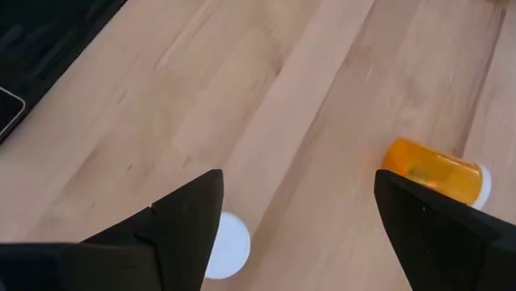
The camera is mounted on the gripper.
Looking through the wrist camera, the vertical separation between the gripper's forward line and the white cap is 5.4 cm down.
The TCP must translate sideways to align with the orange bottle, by 11.2 cm right.
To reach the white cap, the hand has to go left.
